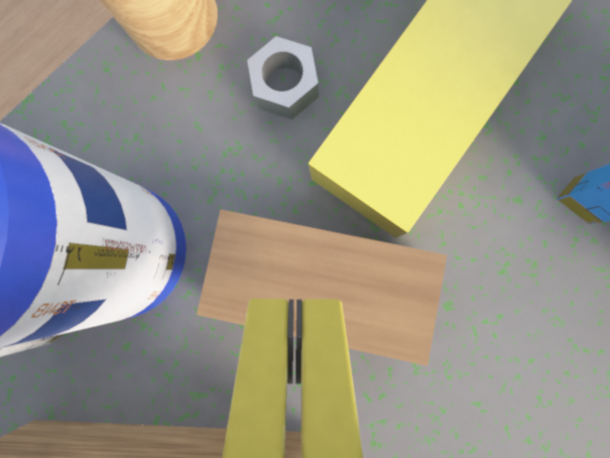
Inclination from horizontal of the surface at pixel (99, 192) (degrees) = 90°
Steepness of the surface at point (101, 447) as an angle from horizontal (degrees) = 90°
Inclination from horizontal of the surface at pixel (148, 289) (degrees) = 90°
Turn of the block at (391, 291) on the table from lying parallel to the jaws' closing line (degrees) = 11°
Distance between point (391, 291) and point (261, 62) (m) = 0.126 metres
